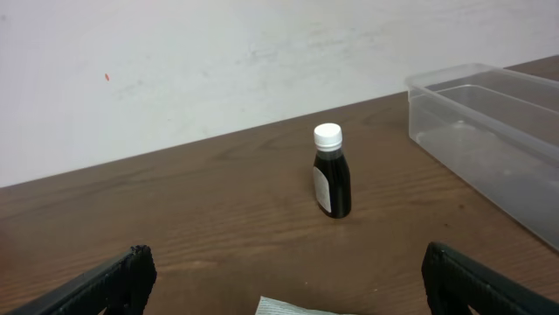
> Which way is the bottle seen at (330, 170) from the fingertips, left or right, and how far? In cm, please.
right by 5.4
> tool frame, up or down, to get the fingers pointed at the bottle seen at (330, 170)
down
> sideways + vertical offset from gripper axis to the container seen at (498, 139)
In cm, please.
right by 22.2, down by 3.8
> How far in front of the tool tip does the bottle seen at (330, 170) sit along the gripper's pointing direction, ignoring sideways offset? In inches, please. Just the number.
8.1
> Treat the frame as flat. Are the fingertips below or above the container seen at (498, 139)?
below
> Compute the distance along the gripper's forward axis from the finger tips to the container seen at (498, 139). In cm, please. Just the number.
19.7
